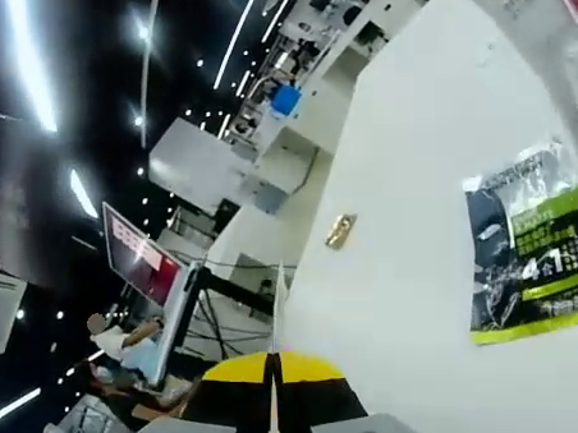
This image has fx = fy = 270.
Quick check: how far is the spot at pixel [207, 286] from the spot at pixel [289, 105] in feet?
Answer: about 9.0 feet
Would the spot at pixel [420, 83] be farther from the viewpoint than the spot at pixel [289, 105]? Yes or no?
Answer: no
Measure the straight-line distance from the card near [342, 230] to the spot at pixel [136, 153]. Use feet.
Answer: about 15.2 feet
